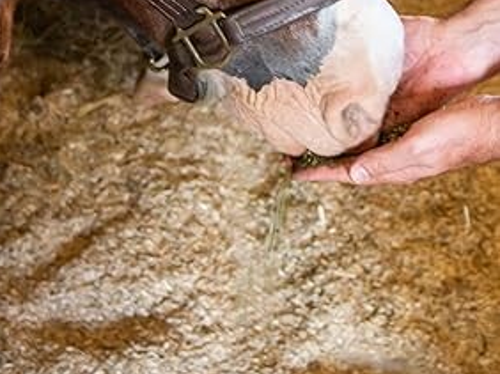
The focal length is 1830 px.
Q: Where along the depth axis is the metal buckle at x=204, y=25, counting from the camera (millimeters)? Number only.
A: 1546
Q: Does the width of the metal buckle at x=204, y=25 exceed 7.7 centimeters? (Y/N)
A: N
